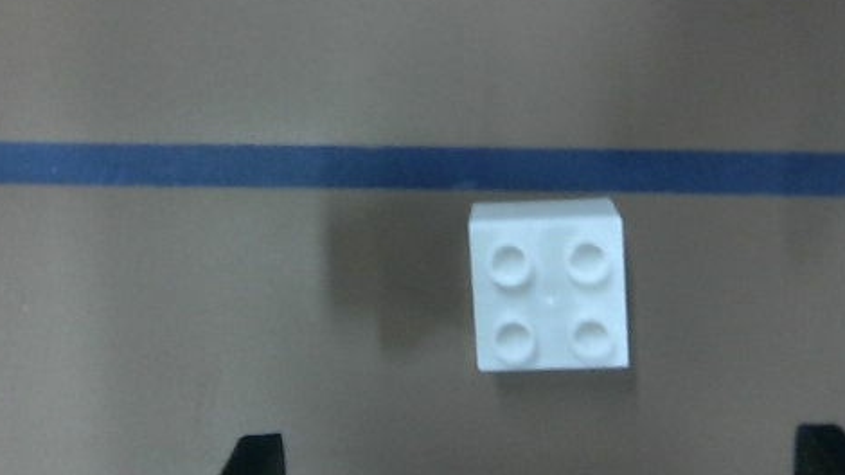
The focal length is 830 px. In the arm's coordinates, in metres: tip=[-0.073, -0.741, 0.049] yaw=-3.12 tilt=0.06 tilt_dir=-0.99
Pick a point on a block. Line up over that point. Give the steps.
Block: pixel (549, 310)
Going straight down, the gripper lands at: (527, 373)
Error right in the image ≈ 0.003 m
Error up in the image ≈ 0.022 m
Image right, in the arm's axes = (cos(yaw), sin(yaw)) = (cos(-3.12), sin(-3.12)) = (-1.000, -0.022)
Image up, in the arm's axes = (-sin(yaw), cos(yaw)) = (0.022, -1.000)
Move = error right · image right + error up · image up = 0.003 · (-1.000, -0.022) + 0.022 · (0.022, -1.000) = (-0.003, -0.022) m
Goal = tip + move = (-0.073, -0.741) + (-0.003, -0.022) = (-0.076, -0.763) m
Length of the move = √((-0.003)² + (-0.022)²) = 0.022 m
Lined up already (within 0.02 m)? 0.022 ≥ 0.02, so no
